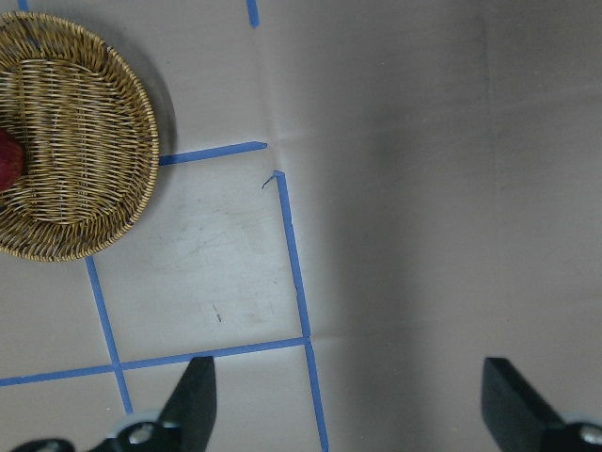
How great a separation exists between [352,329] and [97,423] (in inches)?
13.75

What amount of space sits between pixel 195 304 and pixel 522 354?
402mm

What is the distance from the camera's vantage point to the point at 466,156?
0.482 metres

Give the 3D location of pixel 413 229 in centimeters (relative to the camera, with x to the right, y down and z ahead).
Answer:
(11.8, 0.4, 50.1)

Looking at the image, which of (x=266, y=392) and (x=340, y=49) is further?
(x=266, y=392)

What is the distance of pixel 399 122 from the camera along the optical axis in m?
0.474

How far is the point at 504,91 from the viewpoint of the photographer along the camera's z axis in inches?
18.35

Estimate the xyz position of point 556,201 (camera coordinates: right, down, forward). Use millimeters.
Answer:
(278, -28, 494)

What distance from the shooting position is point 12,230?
48.1 cm

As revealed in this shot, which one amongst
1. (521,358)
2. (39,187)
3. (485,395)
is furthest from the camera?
(521,358)

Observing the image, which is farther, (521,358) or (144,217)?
(521,358)

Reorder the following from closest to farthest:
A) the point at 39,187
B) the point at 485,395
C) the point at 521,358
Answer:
1. the point at 485,395
2. the point at 39,187
3. the point at 521,358

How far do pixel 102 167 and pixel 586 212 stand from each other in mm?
544

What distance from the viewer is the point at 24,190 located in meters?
0.485

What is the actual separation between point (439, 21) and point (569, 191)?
0.237m

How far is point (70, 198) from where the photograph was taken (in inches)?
19.22

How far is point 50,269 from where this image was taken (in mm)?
512

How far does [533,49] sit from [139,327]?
0.540m

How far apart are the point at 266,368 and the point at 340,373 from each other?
92 mm

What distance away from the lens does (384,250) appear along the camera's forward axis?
0.506 m

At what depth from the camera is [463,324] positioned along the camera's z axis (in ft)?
1.730

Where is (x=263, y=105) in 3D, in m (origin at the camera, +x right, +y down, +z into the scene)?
(-0.049, -0.128, 0.470)
